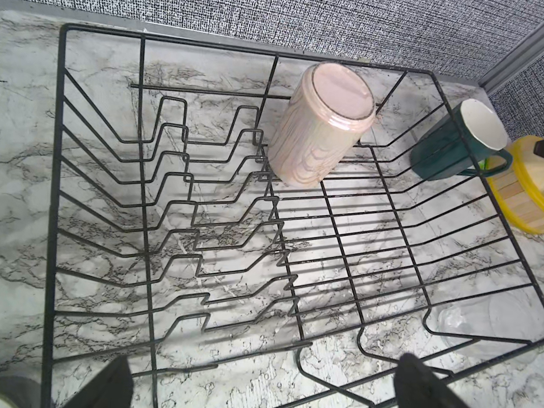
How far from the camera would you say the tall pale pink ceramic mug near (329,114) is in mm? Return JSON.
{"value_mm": 277}
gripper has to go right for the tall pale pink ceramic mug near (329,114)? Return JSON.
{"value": true}
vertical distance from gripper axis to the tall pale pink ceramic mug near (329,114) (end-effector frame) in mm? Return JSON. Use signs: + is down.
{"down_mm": -31}
